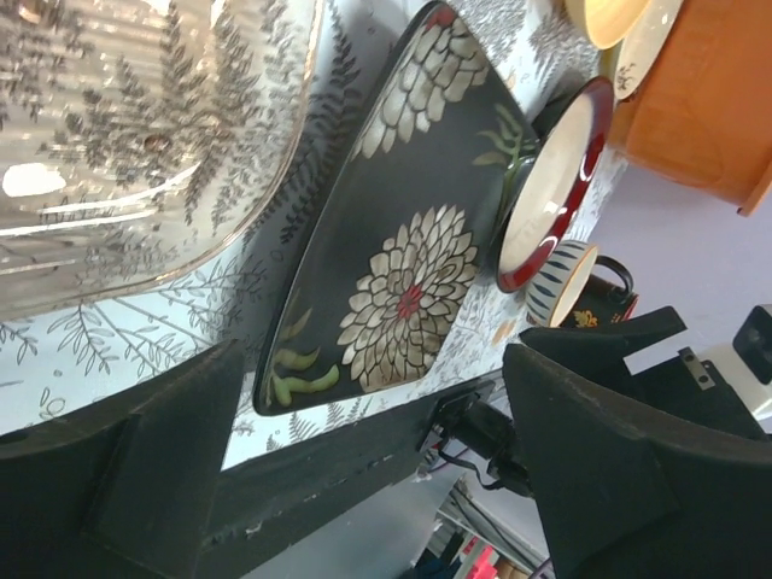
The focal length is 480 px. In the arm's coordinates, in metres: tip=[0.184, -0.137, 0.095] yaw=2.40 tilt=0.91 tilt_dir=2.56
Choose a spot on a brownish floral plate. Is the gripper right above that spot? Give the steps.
Brownish floral plate: at (422, 193)
Going straight down, the gripper lands at: (214, 253)
Gap right in the picture ≈ 0.125 m
Gap up in the picture ≈ -0.027 m, after correcting for the viewing angle (in raw pixels, the point is above the landing spot)
Picture right, in the arm's axes = (cos(yaw), sin(yaw)) = (cos(2.40), sin(2.40)) = (-0.737, 0.675)
Picture up, in the arm's axes = (-sin(yaw), cos(yaw)) = (-0.675, -0.737)
Move = gap right × picture right + gap up × picture up = 0.125 × (-0.737, 0.675) + (-0.027) × (-0.675, -0.737) = (-0.074, 0.104) m
Target = tip + move = (0.184, -0.137) + (-0.074, 0.104) = (0.110, -0.033) m
Distance to move = √((-0.074)² + 0.104²) = 0.128 m
Lined up (within 0.02 m)? 0.128 ≥ 0.02, so no
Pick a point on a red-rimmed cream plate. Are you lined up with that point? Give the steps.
Red-rimmed cream plate: at (550, 198)
Going straight down, the gripper lands at: (214, 253)
Gap right in the picture ≈ 0.371 m
Gap up in the picture ≈ -0.147 m, after correcting for the viewing angle (in raw pixels, the point is above the landing spot)
Picture right, in the arm's axes = (cos(yaw), sin(yaw)) = (cos(2.40), sin(2.40)) = (-0.737, 0.675)
Picture up, in the arm's axes = (-sin(yaw), cos(yaw)) = (-0.675, -0.737)
Move = gap right × picture right + gap up × picture up = 0.371 × (-0.737, 0.675) + (-0.147) × (-0.675, -0.737) = (-0.174, 0.359) m
Target = tip + move = (0.184, -0.137) + (-0.174, 0.359) = (0.010, 0.222) m
Distance to move = √((-0.174)² + 0.359²) = 0.399 m
Lined up (within 0.02 m)? 0.399 ≥ 0.02, so no
